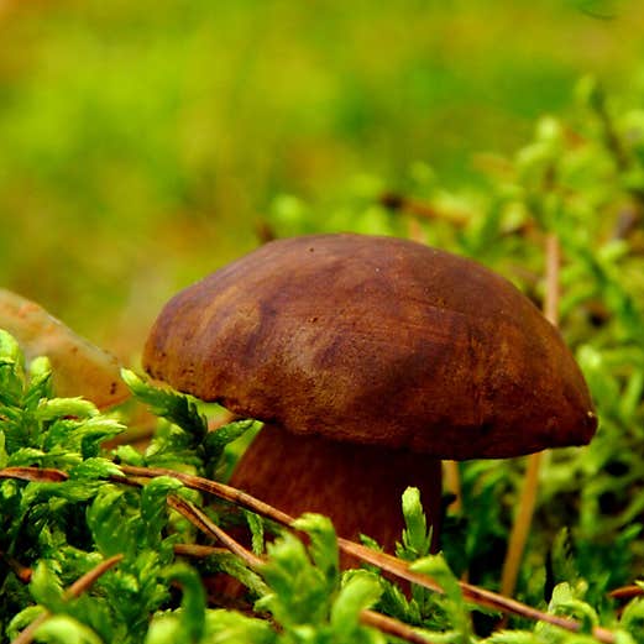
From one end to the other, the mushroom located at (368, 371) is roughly 5.0 cm.
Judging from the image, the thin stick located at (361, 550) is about 5.8 cm long.
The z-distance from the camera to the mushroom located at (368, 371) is 16.4 cm.
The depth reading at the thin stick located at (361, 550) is 17.3 cm.
